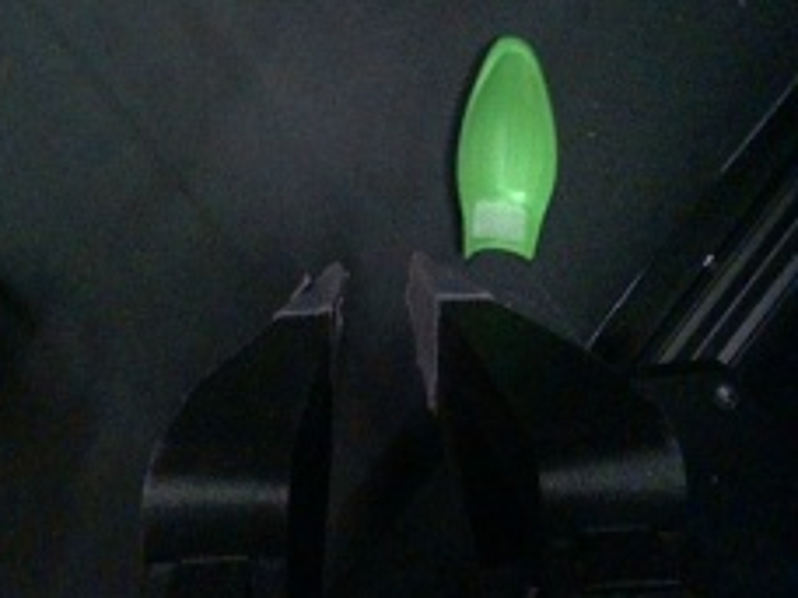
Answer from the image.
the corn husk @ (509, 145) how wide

The estimated width of the corn husk @ (509, 145) is 1.3 inches.

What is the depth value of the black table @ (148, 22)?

The distance from the camera to the black table @ (148, 22) comes out to 7.0 inches.

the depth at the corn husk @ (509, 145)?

The estimated depth of the corn husk @ (509, 145) from the camera is 7.2 inches.

